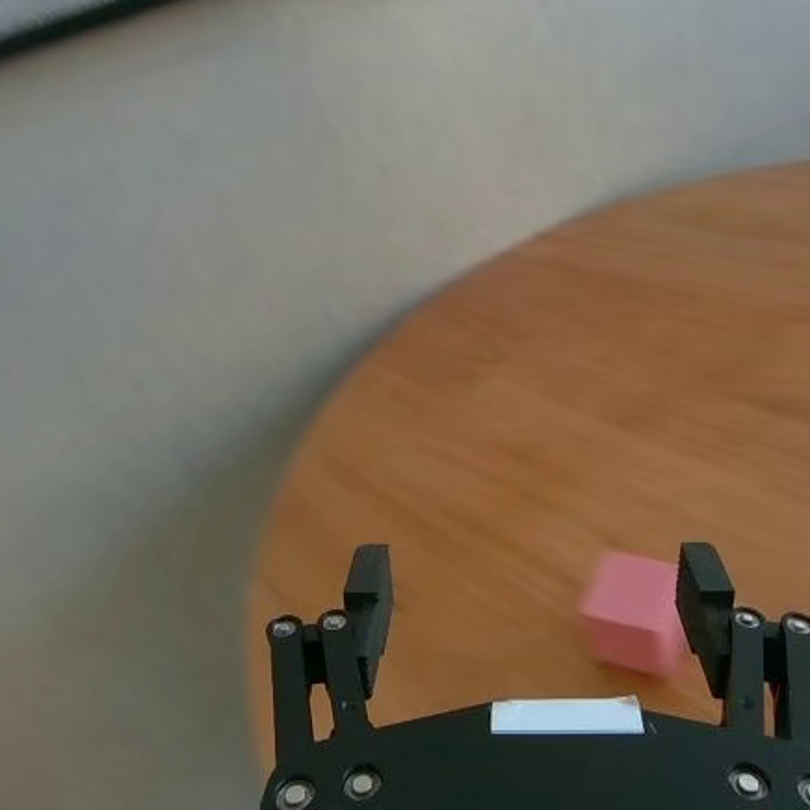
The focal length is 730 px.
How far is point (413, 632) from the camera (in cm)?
31.6
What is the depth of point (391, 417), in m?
0.449
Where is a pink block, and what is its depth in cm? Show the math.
Location: (628, 606)
Endpoints: (624, 665), (646, 558)
Span in the image = √((646 − 624)² + (665 − 558)²) = 109 px
True span ≈ 4.1 cm
Depth = focal length × true span ÷ span in the image = 730 × 4.1 ÷ 109 = 27.5 cm
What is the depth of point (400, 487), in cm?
39.4
